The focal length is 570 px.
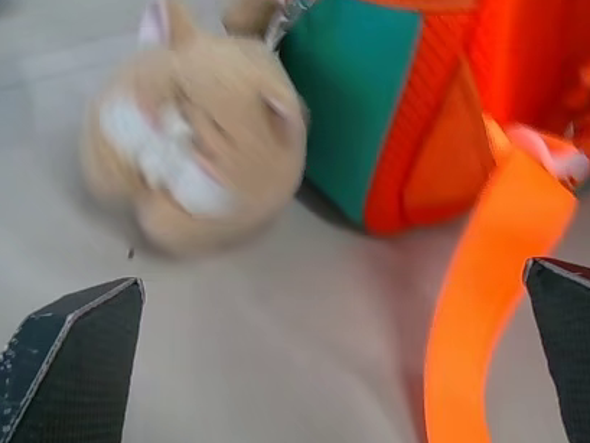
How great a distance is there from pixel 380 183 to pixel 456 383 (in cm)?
7.7

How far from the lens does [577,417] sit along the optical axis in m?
0.085

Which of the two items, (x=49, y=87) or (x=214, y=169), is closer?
(x=214, y=169)

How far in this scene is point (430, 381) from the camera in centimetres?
17.6

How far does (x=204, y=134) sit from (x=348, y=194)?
66mm

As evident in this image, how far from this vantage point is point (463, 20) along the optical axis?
6.90 inches

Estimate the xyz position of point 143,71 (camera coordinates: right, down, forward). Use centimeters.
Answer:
(-5.0, -4.9, 18.9)

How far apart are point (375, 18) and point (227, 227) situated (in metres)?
0.084

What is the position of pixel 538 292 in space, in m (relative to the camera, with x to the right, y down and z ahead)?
(0.042, 0.012, 0.099)

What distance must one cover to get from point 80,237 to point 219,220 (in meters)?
0.051

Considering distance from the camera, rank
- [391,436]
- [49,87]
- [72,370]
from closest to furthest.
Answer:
[72,370]
[391,436]
[49,87]

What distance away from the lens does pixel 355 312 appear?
203mm

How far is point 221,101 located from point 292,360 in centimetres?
8.5

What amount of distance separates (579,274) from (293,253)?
5.47 inches

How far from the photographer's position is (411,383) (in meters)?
0.184

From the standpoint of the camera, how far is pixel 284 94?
7.35 inches

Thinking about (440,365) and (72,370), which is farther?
(440,365)

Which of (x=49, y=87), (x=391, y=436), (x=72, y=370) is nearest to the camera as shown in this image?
(x=72, y=370)

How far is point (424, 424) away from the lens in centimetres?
17.2

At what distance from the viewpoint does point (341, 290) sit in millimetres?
210

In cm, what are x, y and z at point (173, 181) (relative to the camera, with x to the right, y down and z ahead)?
(-4.0, -1.3, 18.6)

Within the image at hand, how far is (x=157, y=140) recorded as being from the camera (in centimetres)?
18.5

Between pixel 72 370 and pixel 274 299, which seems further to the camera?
pixel 274 299
